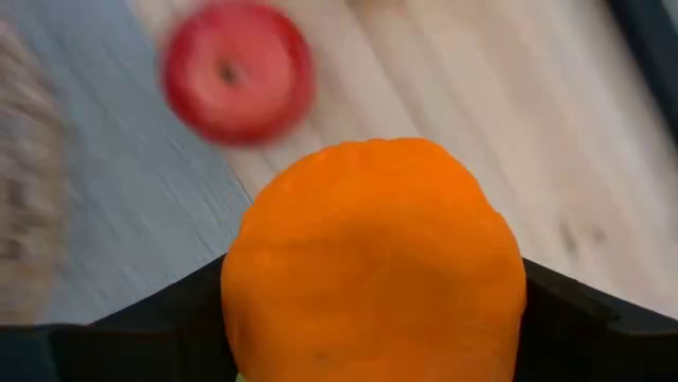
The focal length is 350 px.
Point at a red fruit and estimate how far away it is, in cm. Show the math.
Pixel: (236, 62)
Opposite edges: (162, 72), (311, 72)
Apparent size = 311 - 162 = 149 px
Real size ≈ 7.0 cm
Depth = focal length * real size / apparent size = 350 * 7.0 / 149 = 16.4 cm
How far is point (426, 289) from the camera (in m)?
0.072
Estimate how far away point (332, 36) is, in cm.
21.8
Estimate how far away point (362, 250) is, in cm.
7.2
